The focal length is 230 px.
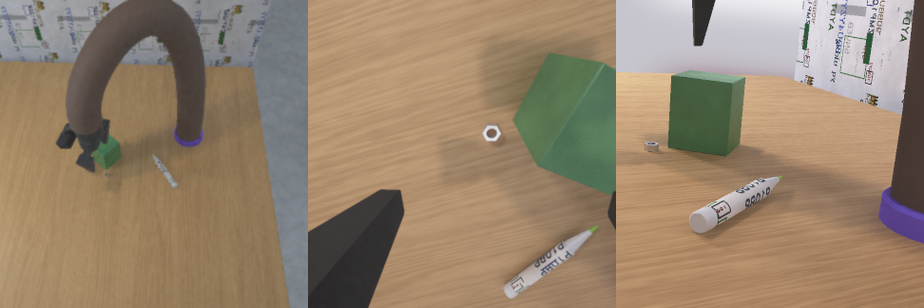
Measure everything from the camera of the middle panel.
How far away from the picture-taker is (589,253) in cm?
25.4

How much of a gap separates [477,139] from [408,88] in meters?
0.066

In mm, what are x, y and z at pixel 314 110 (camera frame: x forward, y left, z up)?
(186, 112, 34)

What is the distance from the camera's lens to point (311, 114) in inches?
7.40

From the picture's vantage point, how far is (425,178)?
21.2cm

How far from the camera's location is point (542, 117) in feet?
0.436

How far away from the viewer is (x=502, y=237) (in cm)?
24.4

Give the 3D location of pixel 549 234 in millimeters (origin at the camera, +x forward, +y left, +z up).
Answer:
(242, -94, -86)

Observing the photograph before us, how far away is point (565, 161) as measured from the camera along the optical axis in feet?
0.378

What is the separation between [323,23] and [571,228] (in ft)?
0.907

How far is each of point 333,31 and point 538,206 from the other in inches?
8.60

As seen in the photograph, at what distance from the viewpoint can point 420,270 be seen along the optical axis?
0.269m

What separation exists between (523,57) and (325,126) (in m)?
0.161

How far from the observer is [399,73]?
0.172 meters

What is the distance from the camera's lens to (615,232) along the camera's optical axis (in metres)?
0.239

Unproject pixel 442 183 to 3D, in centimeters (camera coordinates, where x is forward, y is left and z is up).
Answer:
(21.5, 1.8, -2.7)

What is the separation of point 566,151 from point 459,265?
0.207 m
